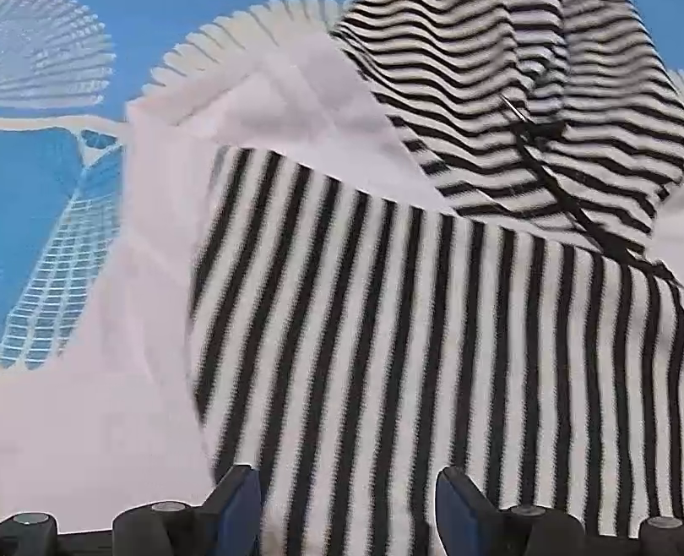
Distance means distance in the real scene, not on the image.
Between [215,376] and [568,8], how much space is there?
36.8cm

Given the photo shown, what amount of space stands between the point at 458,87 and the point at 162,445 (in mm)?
270

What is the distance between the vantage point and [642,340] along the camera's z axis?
0.29 metres

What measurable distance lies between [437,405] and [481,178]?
135 millimetres

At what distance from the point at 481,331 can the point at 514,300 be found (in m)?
0.03

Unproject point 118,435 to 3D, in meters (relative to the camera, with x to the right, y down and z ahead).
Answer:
(-0.092, 0.063, 0.239)

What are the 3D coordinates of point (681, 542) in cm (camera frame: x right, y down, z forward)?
(5.3, 4.0, 8.0)

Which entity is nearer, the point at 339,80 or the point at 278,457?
the point at 278,457

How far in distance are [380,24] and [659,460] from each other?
0.32 metres

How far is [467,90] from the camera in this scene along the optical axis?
37.1 cm

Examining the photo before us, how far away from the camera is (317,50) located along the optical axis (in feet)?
1.13

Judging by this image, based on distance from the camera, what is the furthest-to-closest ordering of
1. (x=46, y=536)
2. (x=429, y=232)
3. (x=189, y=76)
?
1. (x=189, y=76)
2. (x=429, y=232)
3. (x=46, y=536)

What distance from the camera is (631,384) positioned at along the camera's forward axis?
0.28m

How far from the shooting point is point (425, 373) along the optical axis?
269mm

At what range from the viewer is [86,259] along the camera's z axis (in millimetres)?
293

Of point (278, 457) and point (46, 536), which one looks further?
point (278, 457)

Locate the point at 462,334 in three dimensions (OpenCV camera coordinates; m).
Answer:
(0.055, 0.025, 0.281)

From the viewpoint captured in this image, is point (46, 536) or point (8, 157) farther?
point (8, 157)

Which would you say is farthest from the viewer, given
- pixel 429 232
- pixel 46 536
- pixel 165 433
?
pixel 429 232

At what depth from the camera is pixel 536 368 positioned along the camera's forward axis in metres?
0.28

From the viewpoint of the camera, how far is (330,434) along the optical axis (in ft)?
0.82

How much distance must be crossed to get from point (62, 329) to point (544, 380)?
0.22m

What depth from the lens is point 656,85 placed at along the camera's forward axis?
368 millimetres
